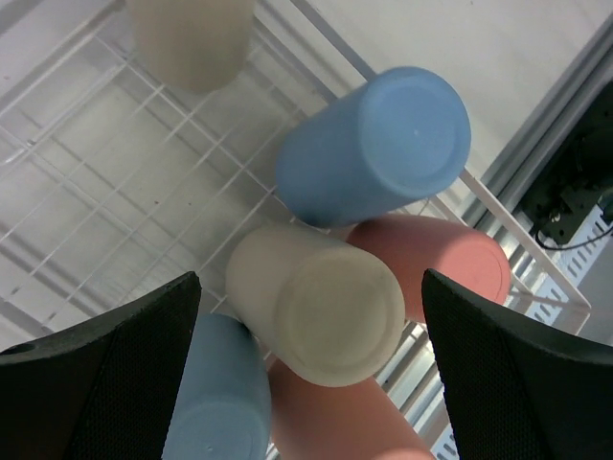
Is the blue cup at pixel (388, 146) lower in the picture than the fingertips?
No.
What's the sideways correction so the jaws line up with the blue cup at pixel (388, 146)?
Roughly 0.035 meters to the right.
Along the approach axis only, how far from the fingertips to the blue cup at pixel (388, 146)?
0.053 meters.
